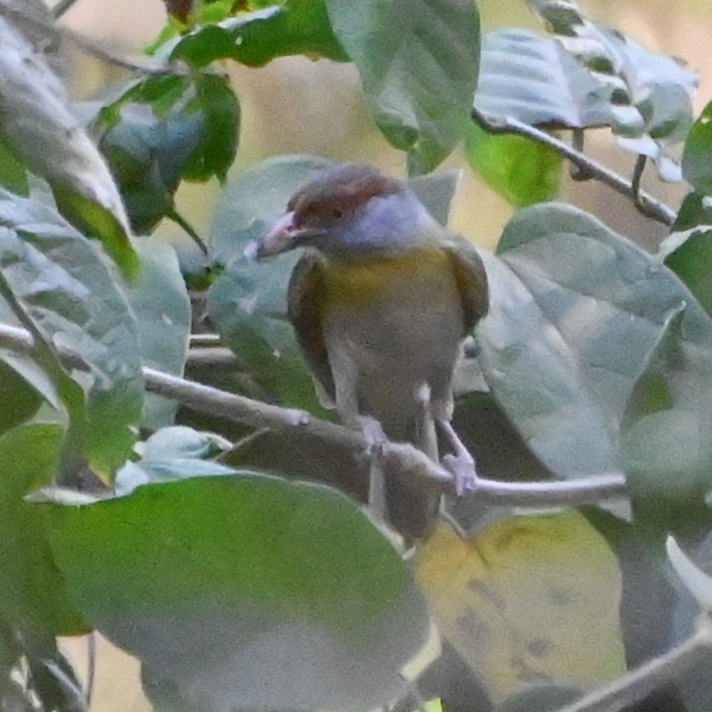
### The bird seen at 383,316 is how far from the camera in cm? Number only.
62.5

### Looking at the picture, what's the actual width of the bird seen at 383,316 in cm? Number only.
7.3

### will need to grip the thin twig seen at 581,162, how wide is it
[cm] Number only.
0.5

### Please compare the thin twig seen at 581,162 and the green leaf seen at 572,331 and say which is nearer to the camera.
green leaf

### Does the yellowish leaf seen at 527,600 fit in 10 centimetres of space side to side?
yes

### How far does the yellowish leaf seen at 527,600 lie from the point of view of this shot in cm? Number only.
51.0

